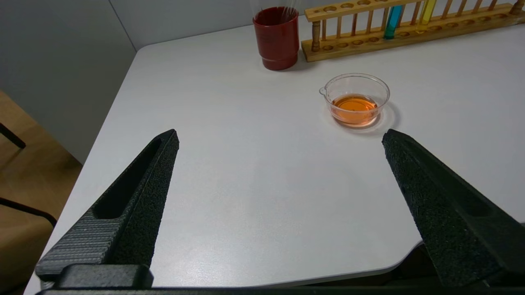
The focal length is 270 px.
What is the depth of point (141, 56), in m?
0.640
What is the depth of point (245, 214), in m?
0.309
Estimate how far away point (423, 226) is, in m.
0.092
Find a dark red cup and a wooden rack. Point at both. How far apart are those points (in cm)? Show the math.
Dark red cup: pixel (277, 31), depth ~ 44.7 cm
Wooden rack: pixel (493, 17), depth ~ 48.4 cm
Offset in the image plane ~ 40.2 cm
Depth offset = 48.4 - 44.7 = 3.7 cm
Distance = sqrt(offset in the image plane**2 + depth offset**2) = sqrt(40.2**2 + 3.7**2) = 40.4 cm
